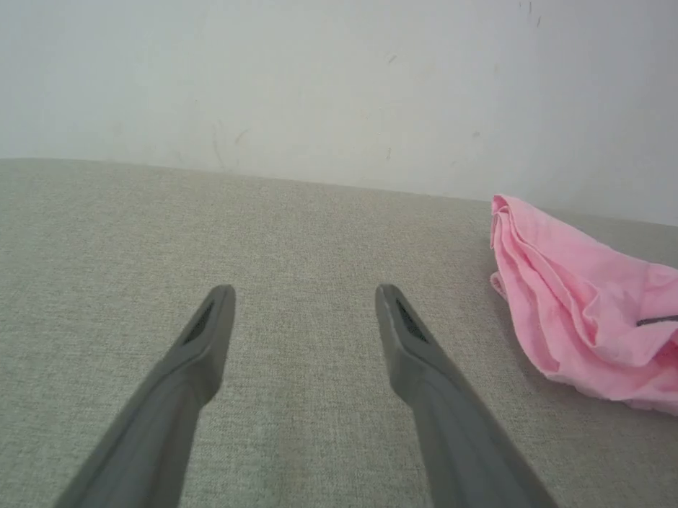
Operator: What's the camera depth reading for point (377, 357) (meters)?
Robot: approximately 0.198 metres
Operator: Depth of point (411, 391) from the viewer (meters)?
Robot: approximately 0.079 metres
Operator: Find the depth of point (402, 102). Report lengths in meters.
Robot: approximately 0.532 metres
